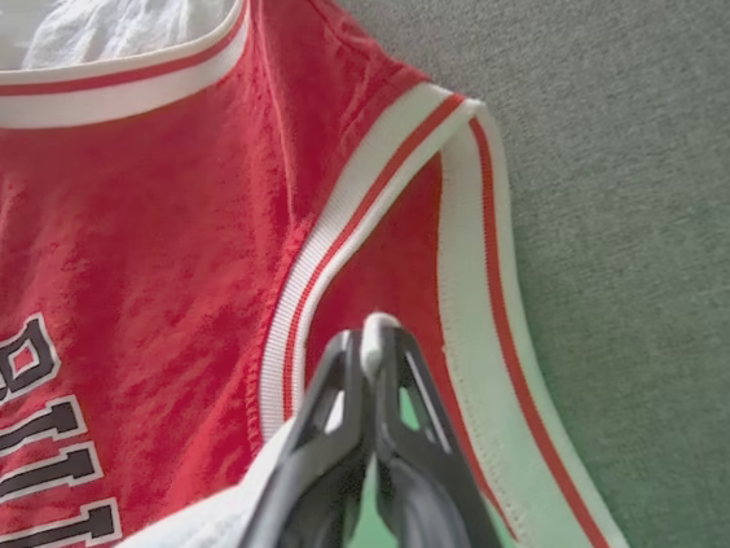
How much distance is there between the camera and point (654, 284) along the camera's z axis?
0.527 feet

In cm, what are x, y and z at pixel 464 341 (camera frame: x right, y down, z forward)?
(2.6, 1.8, 17.0)

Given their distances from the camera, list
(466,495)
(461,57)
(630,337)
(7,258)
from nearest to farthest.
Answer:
(466,495) < (630,337) < (461,57) < (7,258)

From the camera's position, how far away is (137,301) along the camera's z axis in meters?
0.210

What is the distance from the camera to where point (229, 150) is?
8.15 inches

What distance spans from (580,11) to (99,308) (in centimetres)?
17.7

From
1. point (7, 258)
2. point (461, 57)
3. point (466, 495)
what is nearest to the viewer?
point (466, 495)

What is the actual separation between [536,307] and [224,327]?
3.62 inches

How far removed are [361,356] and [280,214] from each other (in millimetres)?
105

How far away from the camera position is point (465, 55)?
0.194 meters

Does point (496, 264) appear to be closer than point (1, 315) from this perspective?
Yes

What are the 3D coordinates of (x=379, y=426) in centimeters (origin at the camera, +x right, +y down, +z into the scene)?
(0.2, 2.0, 8.5)

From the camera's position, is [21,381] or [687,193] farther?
[21,381]

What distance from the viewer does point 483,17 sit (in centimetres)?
19.5

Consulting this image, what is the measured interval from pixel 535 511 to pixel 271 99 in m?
0.135

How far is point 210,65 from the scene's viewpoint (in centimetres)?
21.2

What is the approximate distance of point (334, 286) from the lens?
0.582ft

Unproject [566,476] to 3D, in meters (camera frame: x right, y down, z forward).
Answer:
(0.049, 0.049, 0.158)

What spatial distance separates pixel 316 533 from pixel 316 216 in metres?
0.120

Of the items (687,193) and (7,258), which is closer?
(687,193)

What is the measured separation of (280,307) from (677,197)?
0.361 feet

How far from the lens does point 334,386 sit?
0.094m

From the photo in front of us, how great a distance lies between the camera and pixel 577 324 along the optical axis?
0.165 meters
